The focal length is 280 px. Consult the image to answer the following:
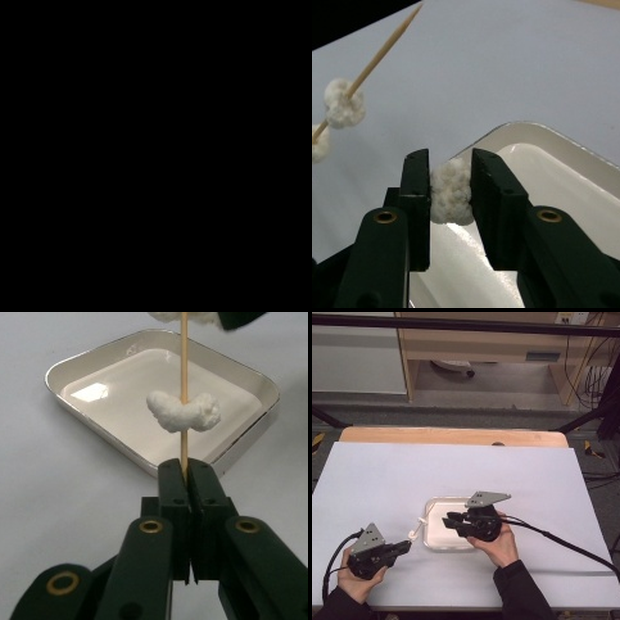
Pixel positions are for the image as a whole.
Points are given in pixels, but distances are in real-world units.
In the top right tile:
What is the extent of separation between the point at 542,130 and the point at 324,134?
15.4cm

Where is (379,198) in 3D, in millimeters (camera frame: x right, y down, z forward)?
(-68, 35, 212)

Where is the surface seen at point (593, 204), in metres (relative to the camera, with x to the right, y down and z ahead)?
(0.081, 0.033, 0.192)

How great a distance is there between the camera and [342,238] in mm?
192

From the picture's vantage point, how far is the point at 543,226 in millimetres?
68

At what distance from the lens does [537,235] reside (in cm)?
6.5

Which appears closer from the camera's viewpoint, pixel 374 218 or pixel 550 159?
pixel 374 218

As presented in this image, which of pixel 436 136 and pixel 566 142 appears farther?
pixel 436 136

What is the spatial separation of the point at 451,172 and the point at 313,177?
0.190 metres

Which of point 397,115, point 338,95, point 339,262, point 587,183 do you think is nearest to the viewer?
point 339,262

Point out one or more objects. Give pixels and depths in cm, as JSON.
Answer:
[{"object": "shallow white tray", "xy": [564, 140], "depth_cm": 21.0}, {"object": "little higher", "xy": [344, 102], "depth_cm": 11.9}]

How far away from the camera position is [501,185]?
7.8 centimetres

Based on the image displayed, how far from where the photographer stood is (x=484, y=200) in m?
0.085

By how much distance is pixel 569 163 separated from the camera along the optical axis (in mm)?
211

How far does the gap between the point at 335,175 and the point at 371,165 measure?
0.033 meters

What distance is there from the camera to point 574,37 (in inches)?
13.04

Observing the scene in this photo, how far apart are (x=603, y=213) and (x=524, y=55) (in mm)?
198

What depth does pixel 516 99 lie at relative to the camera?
27.3cm
